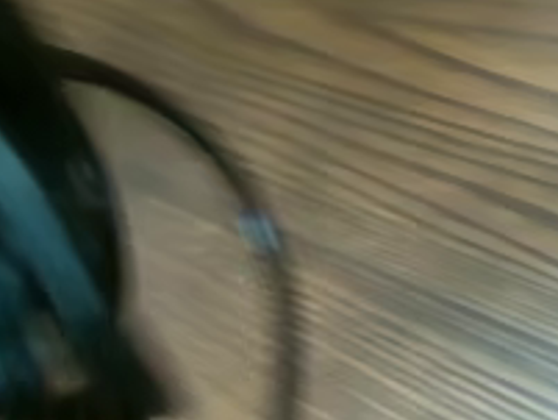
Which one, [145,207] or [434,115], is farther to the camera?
[145,207]

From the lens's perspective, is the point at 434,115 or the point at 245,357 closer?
the point at 434,115

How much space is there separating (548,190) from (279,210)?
92 mm

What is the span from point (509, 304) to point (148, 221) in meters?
0.144

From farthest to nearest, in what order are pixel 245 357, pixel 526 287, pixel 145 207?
pixel 145 207
pixel 245 357
pixel 526 287

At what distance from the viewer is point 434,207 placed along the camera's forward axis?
0.260 meters

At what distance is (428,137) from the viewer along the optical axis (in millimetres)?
258

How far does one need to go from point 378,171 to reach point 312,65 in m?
0.040

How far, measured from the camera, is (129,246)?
1.142ft

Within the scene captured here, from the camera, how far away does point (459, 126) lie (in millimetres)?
252

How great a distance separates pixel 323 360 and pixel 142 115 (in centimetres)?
11.2

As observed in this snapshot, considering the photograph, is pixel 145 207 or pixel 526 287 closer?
pixel 526 287

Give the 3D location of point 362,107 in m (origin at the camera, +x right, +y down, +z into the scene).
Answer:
(0.025, -0.031, 0.271)

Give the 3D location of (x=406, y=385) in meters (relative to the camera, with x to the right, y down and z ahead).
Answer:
(0.038, 0.052, 0.276)

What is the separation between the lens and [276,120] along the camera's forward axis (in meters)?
0.293

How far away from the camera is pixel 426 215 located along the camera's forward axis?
262 millimetres

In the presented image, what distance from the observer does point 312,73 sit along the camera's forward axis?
0.919 feet

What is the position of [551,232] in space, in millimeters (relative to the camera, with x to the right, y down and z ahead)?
(71, 5, 239)

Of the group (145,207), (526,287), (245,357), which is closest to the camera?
(526,287)

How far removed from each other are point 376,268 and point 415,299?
0.051 ft

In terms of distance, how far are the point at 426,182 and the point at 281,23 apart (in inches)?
2.76

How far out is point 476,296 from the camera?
0.256 meters

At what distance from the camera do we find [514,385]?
0.830 feet
